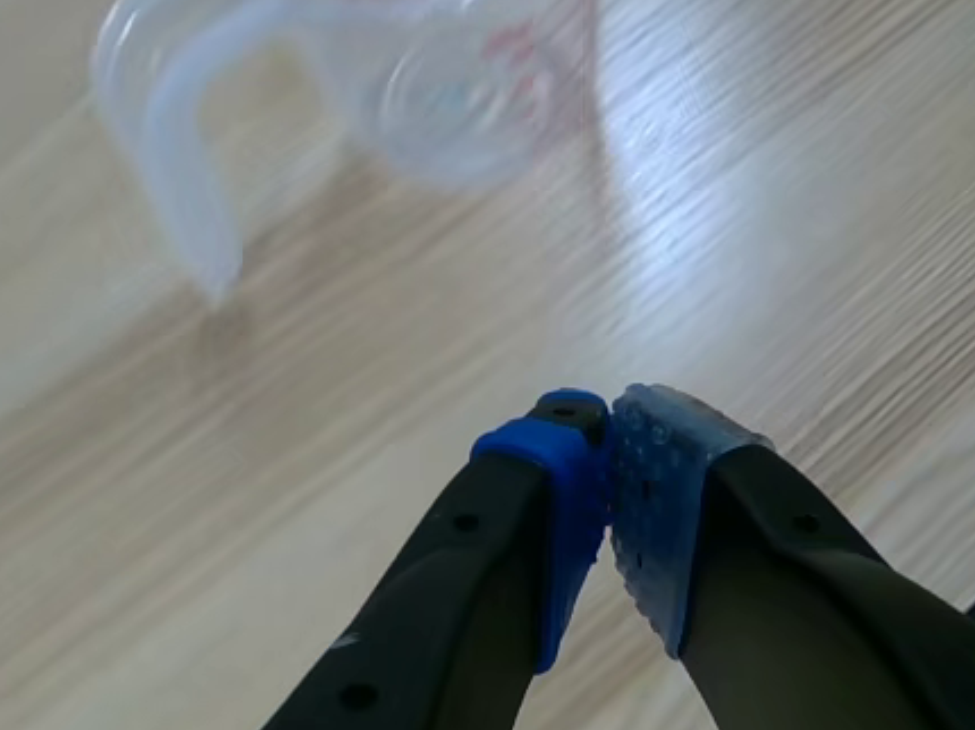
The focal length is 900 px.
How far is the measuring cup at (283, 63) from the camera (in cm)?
29.6
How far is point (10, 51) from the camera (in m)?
0.299
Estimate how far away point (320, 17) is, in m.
0.257
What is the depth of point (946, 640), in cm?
7.2
